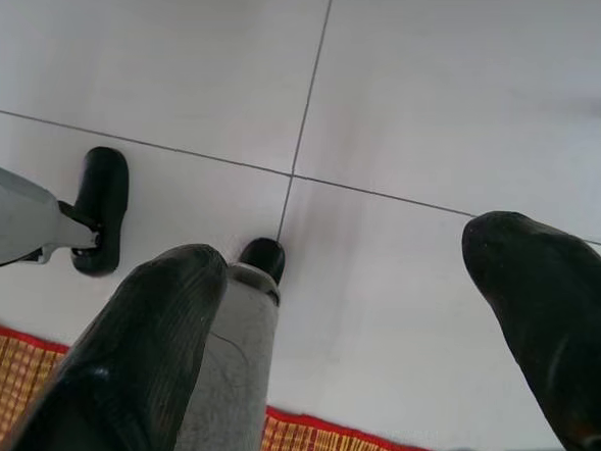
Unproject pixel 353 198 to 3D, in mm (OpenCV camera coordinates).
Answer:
(79, -42, 618)

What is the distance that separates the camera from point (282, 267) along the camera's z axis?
0.63 metres

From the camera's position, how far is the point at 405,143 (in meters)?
0.60

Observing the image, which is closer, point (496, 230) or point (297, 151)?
point (496, 230)

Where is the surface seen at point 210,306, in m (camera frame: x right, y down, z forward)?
(-0.020, 0.018, 0.091)

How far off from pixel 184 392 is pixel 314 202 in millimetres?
557

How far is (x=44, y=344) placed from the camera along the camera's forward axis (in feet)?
2.18

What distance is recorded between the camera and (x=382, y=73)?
60.5 centimetres

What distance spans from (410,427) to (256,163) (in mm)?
466

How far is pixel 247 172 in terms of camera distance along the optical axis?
626 millimetres

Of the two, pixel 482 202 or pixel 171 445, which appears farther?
pixel 482 202

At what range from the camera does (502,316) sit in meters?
0.08

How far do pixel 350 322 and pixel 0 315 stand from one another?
55.4cm

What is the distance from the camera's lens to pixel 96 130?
2.010 ft

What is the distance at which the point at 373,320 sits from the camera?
0.63m

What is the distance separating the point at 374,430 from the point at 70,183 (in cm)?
60.4

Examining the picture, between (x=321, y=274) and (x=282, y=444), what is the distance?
27.1 centimetres

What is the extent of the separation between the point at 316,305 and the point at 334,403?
15.3cm

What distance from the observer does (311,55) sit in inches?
23.66

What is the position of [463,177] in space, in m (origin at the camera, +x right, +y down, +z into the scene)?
(0.242, -0.073, 0.604)

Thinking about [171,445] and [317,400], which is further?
[317,400]
